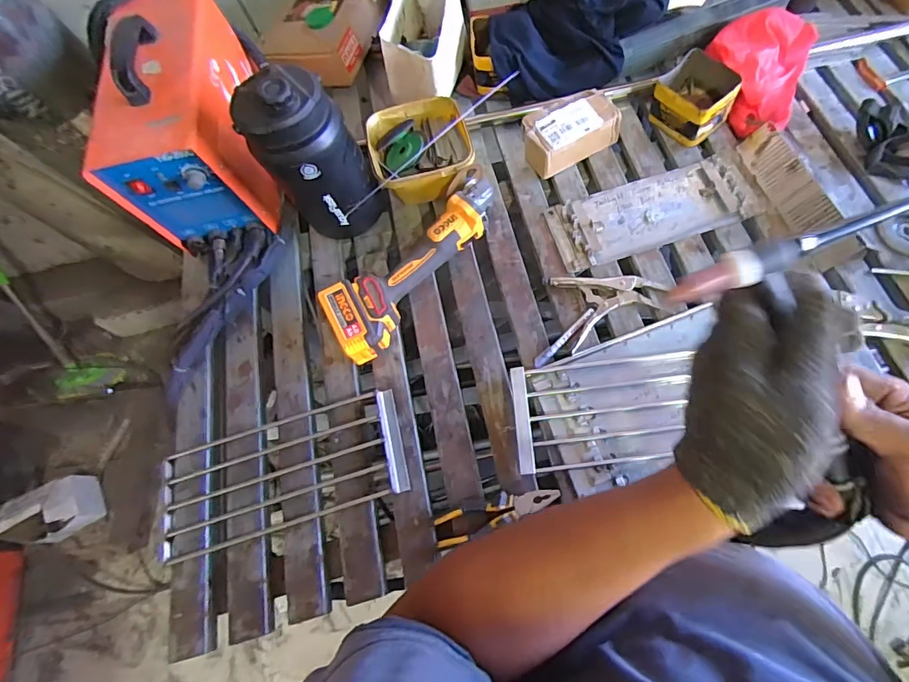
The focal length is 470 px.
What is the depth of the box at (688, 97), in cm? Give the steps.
Opposite edges: (719, 61), (667, 135)
True span: about 17.0 cm
Span in pixels = sqrt((719 - 667)^2 + (135 - 61)^2) = 90 px
Distance = focal length * true span / span in pixels = 470 * 17.0 / 90 = 88.8 cm
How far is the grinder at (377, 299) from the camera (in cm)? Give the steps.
Opposite edges: (332, 333), (493, 199)
True span: about 34.1 cm
Span in pixels = sqrt((493 - 332)^2 + (333 - 199)^2) = 209 px
Distance = focal length * true span / span in pixels = 470 * 34.1 / 209 = 76.7 cm
